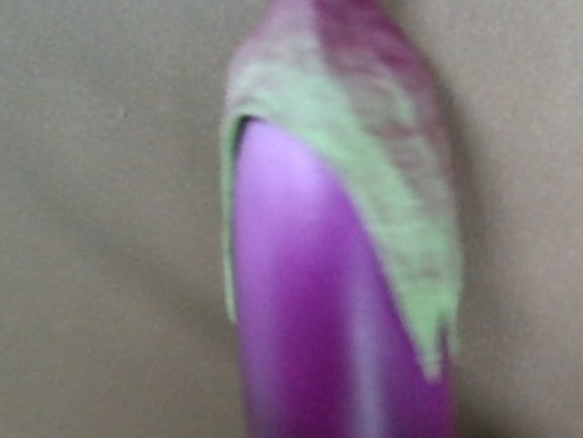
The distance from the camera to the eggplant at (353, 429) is 11.2 centimeters.
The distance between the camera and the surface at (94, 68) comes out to 15.5 centimeters.
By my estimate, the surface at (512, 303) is 13.6 centimeters from the camera.
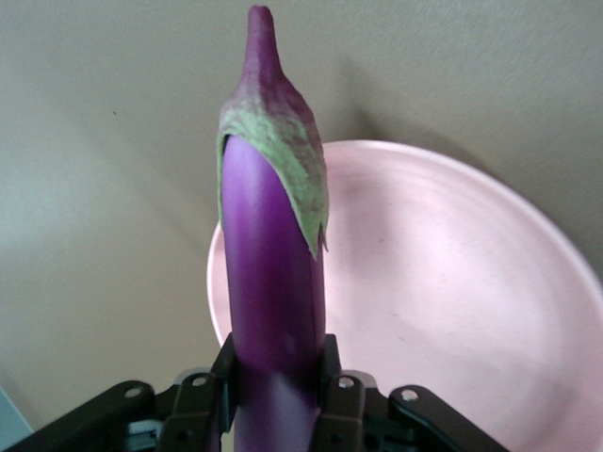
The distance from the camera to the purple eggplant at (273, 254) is 10.8 centimeters.
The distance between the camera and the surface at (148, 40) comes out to 22.1 centimeters.
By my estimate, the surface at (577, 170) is 13.7 centimeters from the camera.
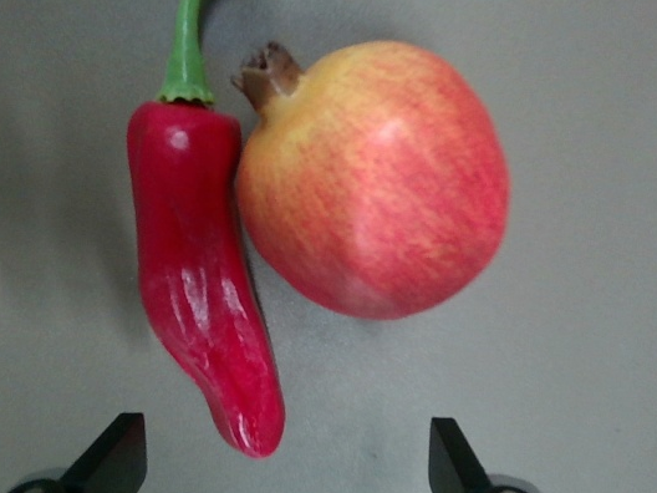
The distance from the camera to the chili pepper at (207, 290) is 14.6 centimeters.
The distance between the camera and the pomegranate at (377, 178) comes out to 11.0 centimeters.
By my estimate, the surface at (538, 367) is 21.0 centimeters from the camera.
